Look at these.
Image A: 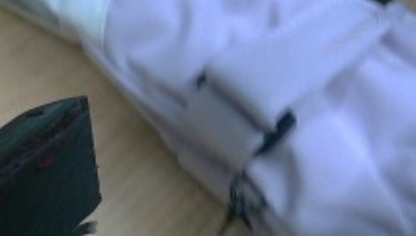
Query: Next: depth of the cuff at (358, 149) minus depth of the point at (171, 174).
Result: -61 mm
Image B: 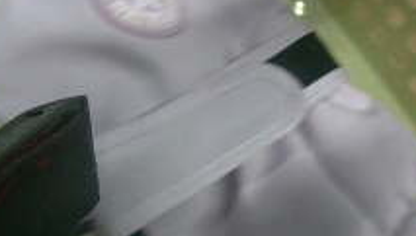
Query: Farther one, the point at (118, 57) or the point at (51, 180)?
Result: the point at (118, 57)
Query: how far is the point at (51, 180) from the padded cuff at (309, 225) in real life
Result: 74 mm
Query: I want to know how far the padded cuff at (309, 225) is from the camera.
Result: 120 mm
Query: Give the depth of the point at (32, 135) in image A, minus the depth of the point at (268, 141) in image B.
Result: -53 mm
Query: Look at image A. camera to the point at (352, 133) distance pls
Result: 123 mm
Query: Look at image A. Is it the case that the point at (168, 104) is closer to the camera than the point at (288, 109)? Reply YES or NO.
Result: NO
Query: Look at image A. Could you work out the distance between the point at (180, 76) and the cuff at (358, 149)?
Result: 59 mm
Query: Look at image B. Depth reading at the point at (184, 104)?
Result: 122 mm
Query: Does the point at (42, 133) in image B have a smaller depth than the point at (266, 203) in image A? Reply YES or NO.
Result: YES
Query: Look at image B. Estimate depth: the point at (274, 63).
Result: 133 mm
